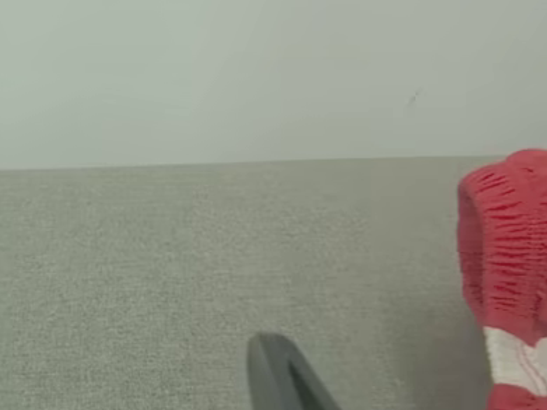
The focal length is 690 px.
Question: What's the camera's distance to pixel (444,53), in millimetres?
Answer: From the lens, pixel (444,53) is about 701 mm away.

Question: Roughly how much farther back than pixel (512,232) is pixel (325,322), in millimetres?
Answer: The depth gap between pixel (512,232) and the farther pixel (325,322) is 65 mm.

Question: For this image, determine the depth of pixel (379,406). (in millimetres)
Answer: In this image, the depth of pixel (379,406) is roughly 263 mm.

Question: Find which of pixel (491,30) and pixel (431,245) lies farther from the camera.
Answer: Out of pixel (491,30) and pixel (431,245), the one further from the camera is pixel (491,30).

Question: Pixel (115,178) is how far from the camera, in millimetres?
Answer: Along the camera's viewing axis, pixel (115,178) is 451 mm out.

